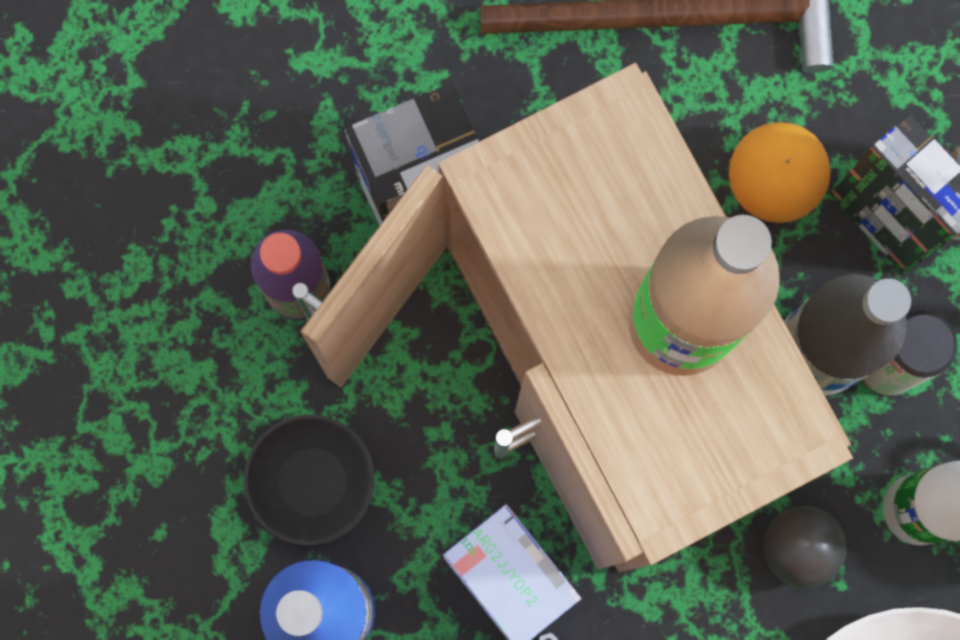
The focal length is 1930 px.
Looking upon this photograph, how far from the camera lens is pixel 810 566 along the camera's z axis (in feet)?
5.091

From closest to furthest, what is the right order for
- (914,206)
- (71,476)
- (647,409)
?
(647,409) < (914,206) < (71,476)

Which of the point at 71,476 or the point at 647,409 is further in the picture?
the point at 71,476

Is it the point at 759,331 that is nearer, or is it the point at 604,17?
the point at 759,331

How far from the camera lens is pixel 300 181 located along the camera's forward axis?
165.8cm

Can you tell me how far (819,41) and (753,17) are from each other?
0.197 ft

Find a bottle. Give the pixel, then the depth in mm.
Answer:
(850, 329), 1408 mm

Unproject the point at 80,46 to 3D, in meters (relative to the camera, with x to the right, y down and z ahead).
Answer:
(-0.346, -0.237, 1.674)

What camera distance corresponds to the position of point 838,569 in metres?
1.568

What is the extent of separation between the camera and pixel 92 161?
5.444 ft

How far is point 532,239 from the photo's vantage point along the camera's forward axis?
53.77 inches

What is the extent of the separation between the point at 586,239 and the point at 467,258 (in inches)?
10.99

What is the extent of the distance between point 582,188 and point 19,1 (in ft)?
1.946

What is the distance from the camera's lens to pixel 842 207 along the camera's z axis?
5.434 feet

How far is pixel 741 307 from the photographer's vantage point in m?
1.142

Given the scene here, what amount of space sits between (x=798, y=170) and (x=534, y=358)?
26.7 cm

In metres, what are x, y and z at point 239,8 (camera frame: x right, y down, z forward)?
(-0.209, -0.271, 1.681)

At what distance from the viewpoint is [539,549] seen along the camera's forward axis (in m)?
1.464
